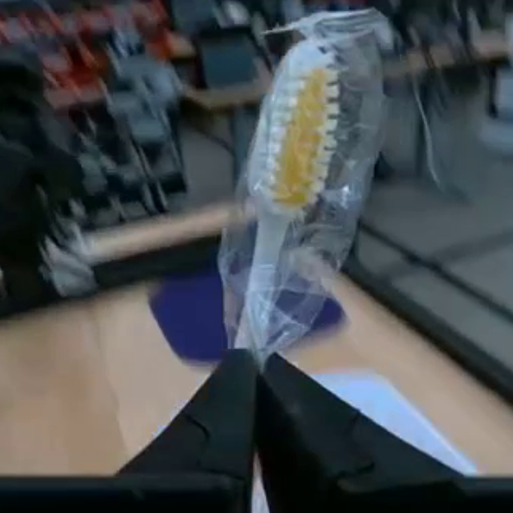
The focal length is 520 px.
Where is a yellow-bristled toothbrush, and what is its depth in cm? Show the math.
Position in the image: (289, 153)
Edges: (238, 346), (320, 49)
Span in pixels = sqrt((320 - 238)^2 + (346 - 49)^2) = 308 px
Actual span: about 5.8 cm
Distance = focal length * actual span / span in pixels = 520 * 5.8 / 308 = 9.8 cm
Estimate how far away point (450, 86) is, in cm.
277.8
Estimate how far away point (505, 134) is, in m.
3.241
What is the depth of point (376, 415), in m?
0.339
